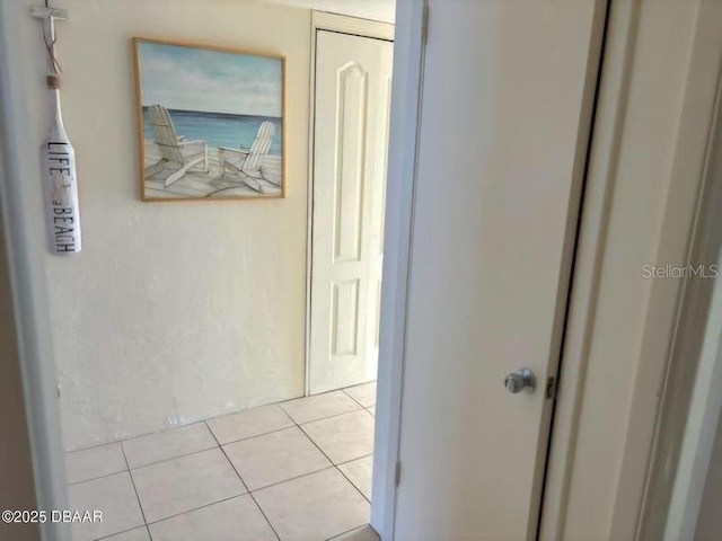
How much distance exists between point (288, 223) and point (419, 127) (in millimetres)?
1424

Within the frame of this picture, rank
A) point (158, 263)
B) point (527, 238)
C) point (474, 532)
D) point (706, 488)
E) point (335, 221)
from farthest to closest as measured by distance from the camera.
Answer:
point (335, 221), point (158, 263), point (474, 532), point (527, 238), point (706, 488)

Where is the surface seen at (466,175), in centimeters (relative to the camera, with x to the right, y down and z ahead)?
(28, -26, 134)

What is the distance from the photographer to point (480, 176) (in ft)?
4.26

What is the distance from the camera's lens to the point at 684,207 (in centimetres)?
85

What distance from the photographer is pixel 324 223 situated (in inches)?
114

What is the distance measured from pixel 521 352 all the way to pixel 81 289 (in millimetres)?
2032

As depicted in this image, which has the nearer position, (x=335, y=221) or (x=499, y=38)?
(x=499, y=38)

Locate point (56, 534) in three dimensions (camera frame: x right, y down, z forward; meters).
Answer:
(-0.42, 0.37, 0.69)

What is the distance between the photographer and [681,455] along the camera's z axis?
33.1 inches

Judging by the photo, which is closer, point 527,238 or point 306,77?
point 527,238

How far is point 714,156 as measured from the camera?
79 centimetres

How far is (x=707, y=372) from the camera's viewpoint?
2.62ft

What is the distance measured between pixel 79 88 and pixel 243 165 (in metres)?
0.78

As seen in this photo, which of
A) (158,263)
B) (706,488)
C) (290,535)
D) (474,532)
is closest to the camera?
(706,488)

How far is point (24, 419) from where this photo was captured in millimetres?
636

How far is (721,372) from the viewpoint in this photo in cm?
77

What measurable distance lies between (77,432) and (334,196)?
1801 mm

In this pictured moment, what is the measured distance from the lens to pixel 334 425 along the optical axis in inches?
110

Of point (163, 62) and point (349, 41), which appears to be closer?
point (163, 62)

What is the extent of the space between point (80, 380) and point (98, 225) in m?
0.75

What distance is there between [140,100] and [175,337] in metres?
1.17

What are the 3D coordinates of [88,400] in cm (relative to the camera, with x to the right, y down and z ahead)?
(-133, 64, 244)
